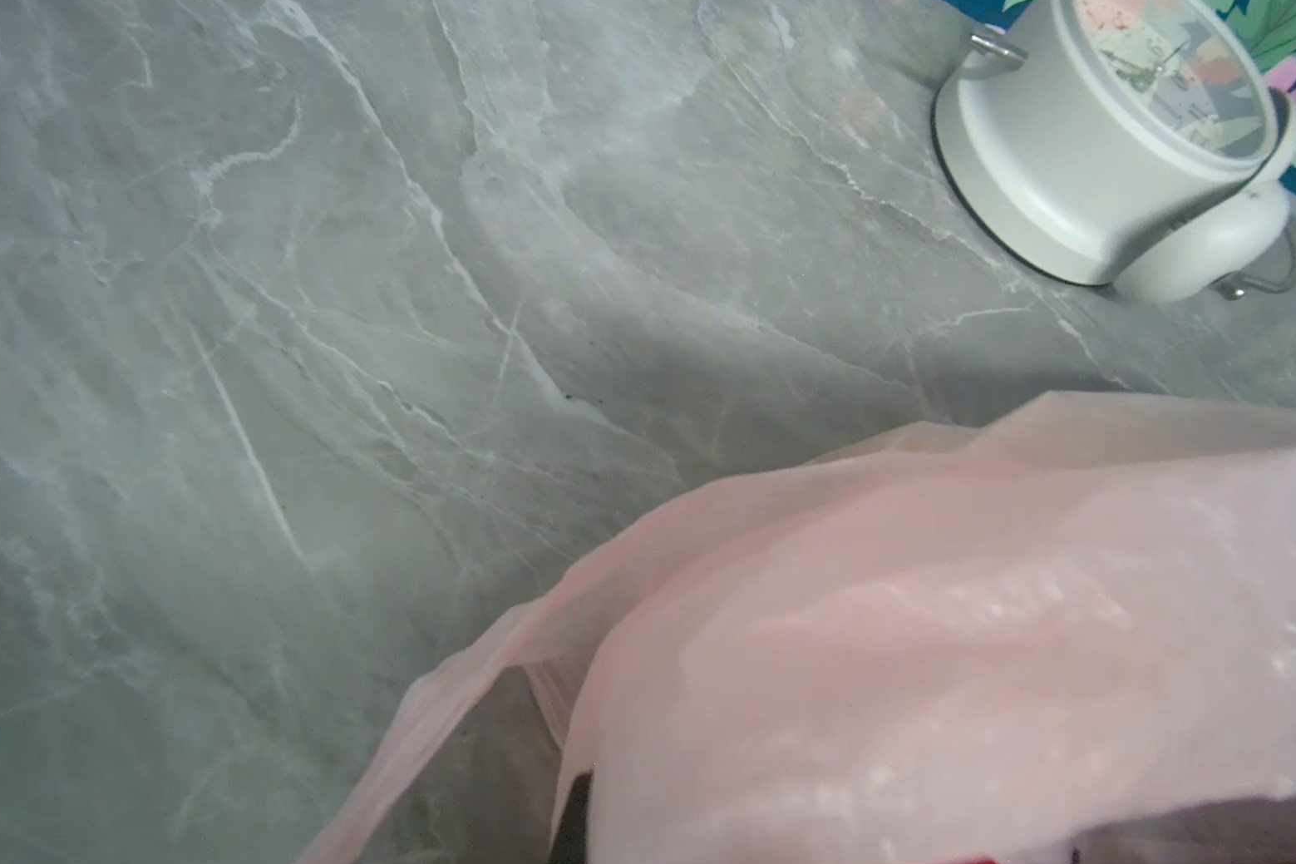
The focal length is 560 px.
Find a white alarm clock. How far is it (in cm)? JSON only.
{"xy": [1118, 135], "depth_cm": 19.8}
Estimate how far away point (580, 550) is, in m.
0.150
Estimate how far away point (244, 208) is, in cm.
15.5
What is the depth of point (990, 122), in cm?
22.6
